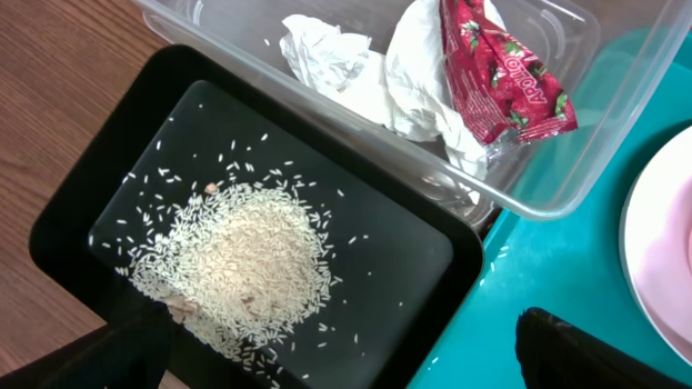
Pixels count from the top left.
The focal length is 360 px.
Question: Estimate how far from the lens point (94,148) is. Give it in cm.
Answer: 25.7cm

Question: What's the camera's distance to point (594,191)? Give it in cm.
Answer: 25.7cm

Question: Between point (224,245) and point (399,27), what's the distance? Give it in cm.
Answer: 20.1cm

Question: So how far away from us is point (310,267) in this picture? Give it in cm.
Answer: 26.9cm

Question: How much distance lies between point (310,267) and point (594,191), point to point? Give it in cm.
Answer: 21.3cm

Question: Guess how far point (19,156) is from the lens. Give it in cm.
Answer: 30.7cm

Question: Estimate the real-world distance between point (94,148) and point (19,156). Give it in cm.
Answer: 11.2cm

